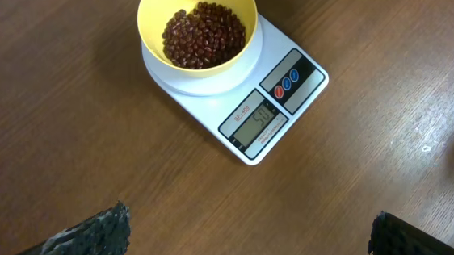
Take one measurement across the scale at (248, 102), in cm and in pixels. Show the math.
True span ≈ 15.1 cm
Opposite edges: (191, 114), (272, 25)
Span in pixels = √((272 - 191)² + (114 - 25)²) = 120 px
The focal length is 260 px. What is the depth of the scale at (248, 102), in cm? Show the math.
Distance from the camera = focal length · true span / span in pixels = 260 · 15.1 / 120 = 32.7 cm
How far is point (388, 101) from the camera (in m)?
0.343
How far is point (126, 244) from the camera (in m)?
0.095
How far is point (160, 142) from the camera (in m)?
0.318
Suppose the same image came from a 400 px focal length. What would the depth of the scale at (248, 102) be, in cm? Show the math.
Distance from the camera = focal length · true span / span in pixels = 400 · 15.1 / 120 = 50.3 cm
